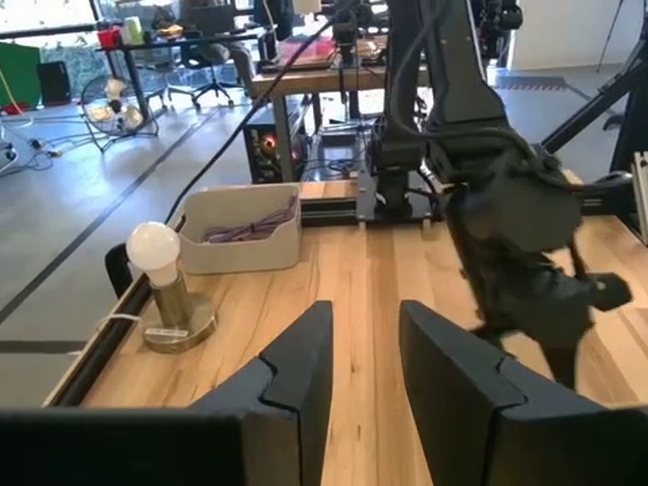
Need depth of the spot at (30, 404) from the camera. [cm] About 158.1 centimetres
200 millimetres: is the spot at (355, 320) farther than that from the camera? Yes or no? Yes
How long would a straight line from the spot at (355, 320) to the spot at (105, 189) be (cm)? About 320.2 centimetres
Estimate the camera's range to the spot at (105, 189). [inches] About 127.9 inches
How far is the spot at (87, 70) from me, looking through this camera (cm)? About 460.2 centimetres
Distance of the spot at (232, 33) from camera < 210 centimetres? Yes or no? No
